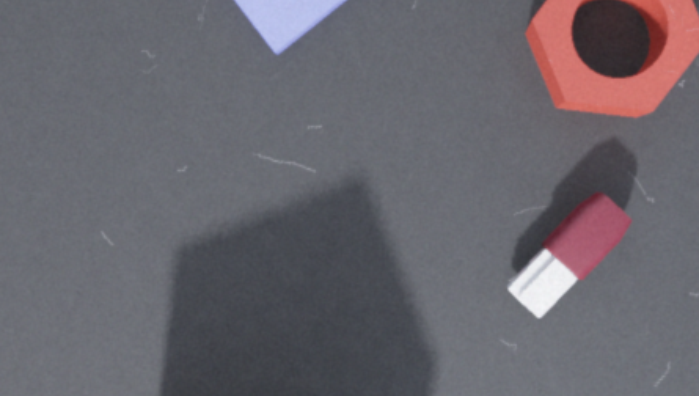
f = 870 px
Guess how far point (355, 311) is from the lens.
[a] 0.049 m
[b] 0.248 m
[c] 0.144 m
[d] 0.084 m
b
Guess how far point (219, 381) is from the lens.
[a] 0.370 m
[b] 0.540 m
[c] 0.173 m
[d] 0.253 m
d
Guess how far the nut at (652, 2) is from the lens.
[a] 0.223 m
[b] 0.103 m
a
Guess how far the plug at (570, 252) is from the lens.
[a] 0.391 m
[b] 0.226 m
b
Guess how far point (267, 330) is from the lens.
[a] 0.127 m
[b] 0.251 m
b
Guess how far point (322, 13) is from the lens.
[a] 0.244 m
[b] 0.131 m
a
